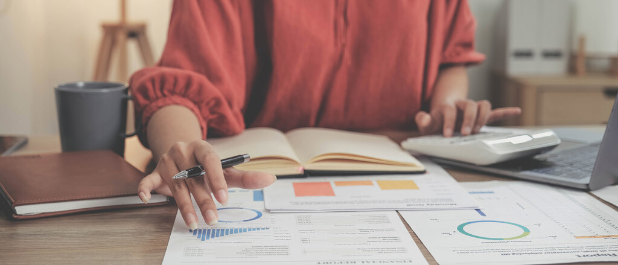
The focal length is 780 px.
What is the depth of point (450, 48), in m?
1.270
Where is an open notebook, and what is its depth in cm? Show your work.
Location: (317, 152)
Edges: (208, 140), (423, 166)
Apparent size = √((423 − 208)² + (166 − 140)²) = 217 px
Actual size ≈ 27.0 cm
Distance = focal length × actual size / apparent size = 780 × 27.0 / 217 = 97.1 cm
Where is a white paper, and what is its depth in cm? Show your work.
Location: (369, 193)
Edges: (264, 195), (466, 191)
Apparent size = √((466 − 264)² + (195 − 191)²) = 202 px
Actual size ≈ 23.0 cm
Distance = focal length × actual size / apparent size = 780 × 23.0 / 202 = 88.8 cm
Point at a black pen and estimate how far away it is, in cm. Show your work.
Location: (201, 167)
Edges: (172, 178), (250, 157)
Apparent size = √((250 − 172)² + (178 − 157)²) = 81 px
Actual size ≈ 8.5 cm
Distance = focal length × actual size / apparent size = 780 × 8.5 / 81 = 81.9 cm
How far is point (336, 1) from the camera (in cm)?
116.2
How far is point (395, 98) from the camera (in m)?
1.243
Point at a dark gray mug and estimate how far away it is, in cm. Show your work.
Location: (93, 115)
Edges: (55, 95), (131, 136)
Apparent size = √((131 − 55)² + (136 − 95)²) = 86 px
Actual size ≈ 11.1 cm
Distance = focal length × actual size / apparent size = 780 × 11.1 / 86 = 100.7 cm
